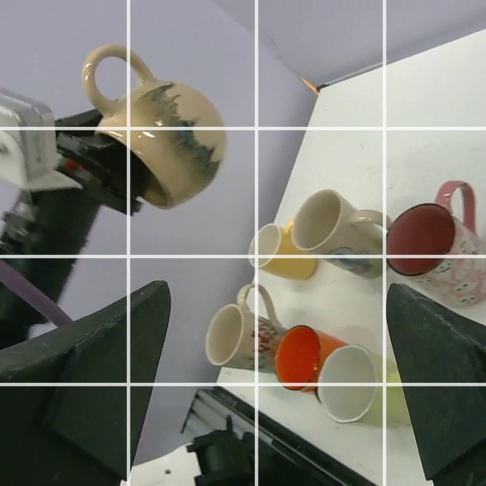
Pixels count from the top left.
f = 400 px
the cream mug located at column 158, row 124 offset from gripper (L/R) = Left by 95 mm
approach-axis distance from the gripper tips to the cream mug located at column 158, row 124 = 184 mm
